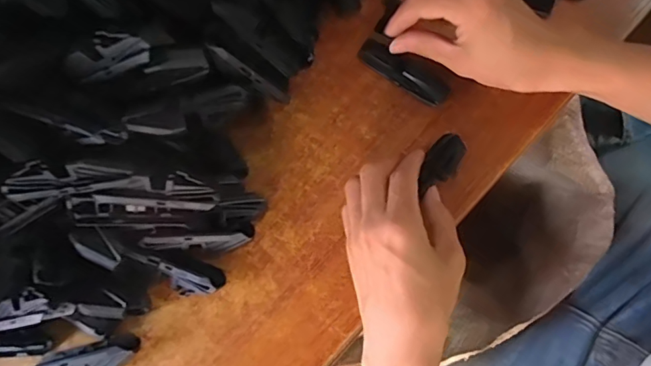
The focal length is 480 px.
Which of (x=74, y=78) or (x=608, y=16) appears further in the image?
(x=608, y=16)

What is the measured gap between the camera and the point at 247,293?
0.355 metres

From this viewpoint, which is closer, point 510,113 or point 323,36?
point 510,113

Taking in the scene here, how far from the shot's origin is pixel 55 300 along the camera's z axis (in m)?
0.338

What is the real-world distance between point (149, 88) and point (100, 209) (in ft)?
0.275

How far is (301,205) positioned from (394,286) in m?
0.113

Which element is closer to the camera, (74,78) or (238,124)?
(74,78)

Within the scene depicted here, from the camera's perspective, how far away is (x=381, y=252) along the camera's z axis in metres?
0.279

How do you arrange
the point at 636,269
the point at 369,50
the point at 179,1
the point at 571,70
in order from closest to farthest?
the point at 571,70 → the point at 179,1 → the point at 369,50 → the point at 636,269

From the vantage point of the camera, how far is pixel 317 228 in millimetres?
357

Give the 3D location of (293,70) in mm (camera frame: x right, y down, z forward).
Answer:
(-21, -79, 345)

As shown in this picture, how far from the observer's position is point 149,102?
0.315 meters

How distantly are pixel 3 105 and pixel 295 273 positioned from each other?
0.196 metres

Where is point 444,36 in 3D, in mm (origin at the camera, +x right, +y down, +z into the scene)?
(78, -96, 305)

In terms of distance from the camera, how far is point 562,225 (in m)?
0.452

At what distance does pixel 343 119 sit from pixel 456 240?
131mm

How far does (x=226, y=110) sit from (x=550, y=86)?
21.4 centimetres

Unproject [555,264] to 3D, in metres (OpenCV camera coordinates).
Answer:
(0.224, 0.080, 0.443)

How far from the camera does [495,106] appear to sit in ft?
1.137

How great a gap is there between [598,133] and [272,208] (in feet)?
1.048

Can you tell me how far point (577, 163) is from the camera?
16.49 inches

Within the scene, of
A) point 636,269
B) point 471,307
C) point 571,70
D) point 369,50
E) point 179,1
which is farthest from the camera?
point 471,307

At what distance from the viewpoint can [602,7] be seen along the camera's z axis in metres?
0.352
